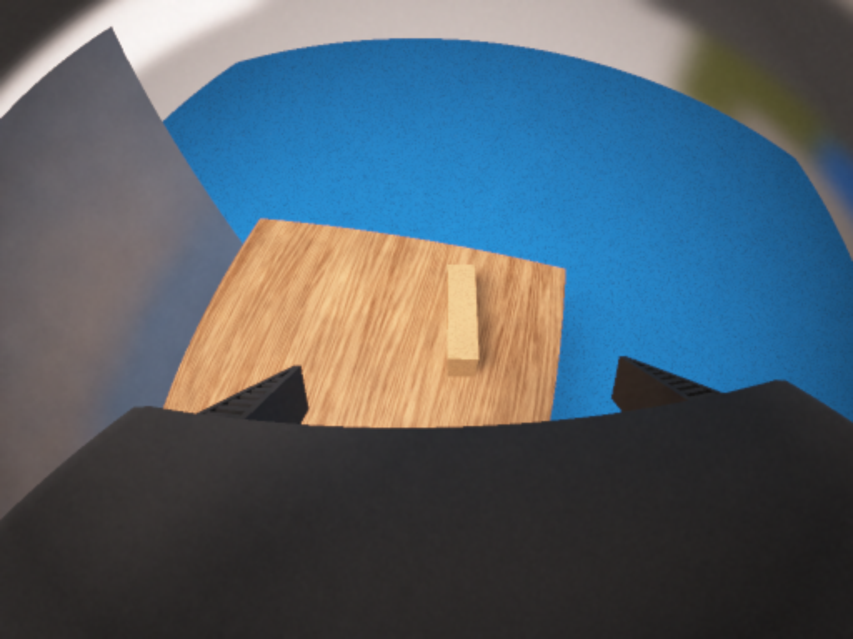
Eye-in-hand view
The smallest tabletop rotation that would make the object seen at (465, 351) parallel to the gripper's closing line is 88 degrees.
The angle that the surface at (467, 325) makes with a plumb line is 90 degrees.
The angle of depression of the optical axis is 63 degrees.
